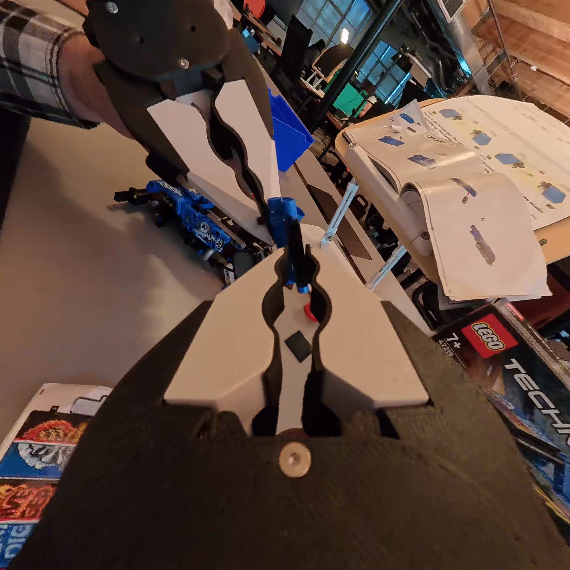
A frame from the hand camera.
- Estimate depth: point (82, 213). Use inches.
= 10.7
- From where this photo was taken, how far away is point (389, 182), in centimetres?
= 35.0
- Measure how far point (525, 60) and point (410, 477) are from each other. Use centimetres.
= 746.7
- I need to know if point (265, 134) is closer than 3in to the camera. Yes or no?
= No.
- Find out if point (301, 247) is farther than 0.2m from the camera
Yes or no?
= No.
